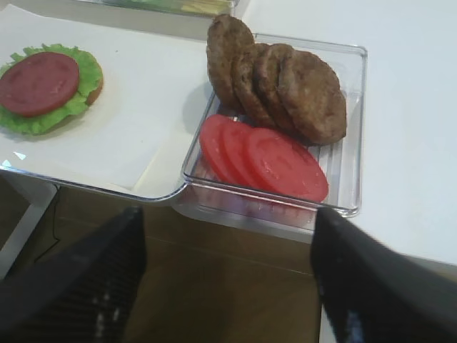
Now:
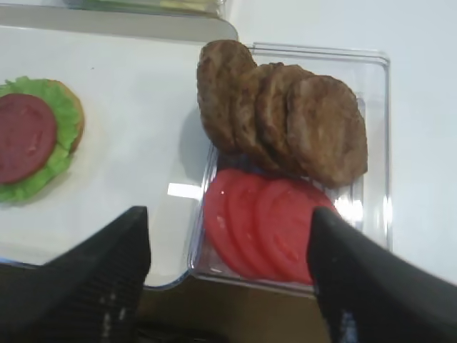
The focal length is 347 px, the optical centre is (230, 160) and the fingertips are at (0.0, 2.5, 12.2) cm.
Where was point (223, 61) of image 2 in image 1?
[230, 29]
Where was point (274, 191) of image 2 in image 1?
[263, 134]
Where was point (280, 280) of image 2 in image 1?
[264, 190]
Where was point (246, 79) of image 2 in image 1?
[248, 47]
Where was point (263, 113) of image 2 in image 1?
[260, 68]
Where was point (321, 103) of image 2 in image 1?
[309, 72]
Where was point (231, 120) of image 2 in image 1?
[232, 73]
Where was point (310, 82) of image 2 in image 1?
[301, 53]
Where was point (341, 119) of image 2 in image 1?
[325, 90]
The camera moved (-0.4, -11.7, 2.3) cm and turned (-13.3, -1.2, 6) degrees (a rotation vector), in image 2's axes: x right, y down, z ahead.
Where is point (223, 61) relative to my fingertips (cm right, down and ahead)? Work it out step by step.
In image 1: (230, 29)
Lens distortion: small
With the camera's turn undone = (230, 29) rotated by (13.3, 1.2, -6) degrees = (218, -73)
Disparity in y = -73 - 61 = -134 px
Pixels from centre = -73 - 160 = -233 px
Depth = (focal length * move down - pixels from centre * move ahead) / disparity = (347 * (-11.7) - (-233) * 2.3) / (-134) = (-4059.9 - (-535.9)) / (-134) = -3524 / (-134) = 26.3 cm
Right of the camera = (x - centre x) * depth / focal length = (223 - 230) * 26.3 / 347 = -0.5 cm
Down from the camera = (y - centre y) * depth / focal length = (61 - 160) * 26.3 / 347 = -7.5 cm
From the fingertips = (right, down, depth) - fingertips = (-0.5, -7.5, 26.3) - (0.0, 2.5, 12.2) = (-0.5, -10.0, 14.1) cm
Between the fingers? no
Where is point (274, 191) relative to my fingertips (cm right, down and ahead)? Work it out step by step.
In image 1: (263, 134)
Lens distortion: small
With the camera's turn undone = (263, 134) rotated by (13.3, 1.2, -6) degrees = (265, 46)
Disparity in y = 46 - 191 = -145 px
Pixels from centre = 46 - 160 = -114 px
Depth = (focal length * move down - pixels from centre * move ahead) / disparity = (347 * (-11.7) - (-114) * 2.3) / (-145) = (-4059.9 - (-262.2)) / (-145) = -3797.7 / (-145) = 26.2 cm
Right of the camera = (x - centre x) * depth / focal length = (274 - 230) * 26.2 / 347 = 3.3 cm
Down from the camera = (y - centre y) * depth / focal length = (191 - 160) * 26.2 / 347 = 2.3 cm
From the fingertips = (right, down, depth) - fingertips = (3.3, 2.3, 26.2) - (0.0, 2.5, 12.2) = (3.3, -0.2, 14.0) cm
Between the fingers? no
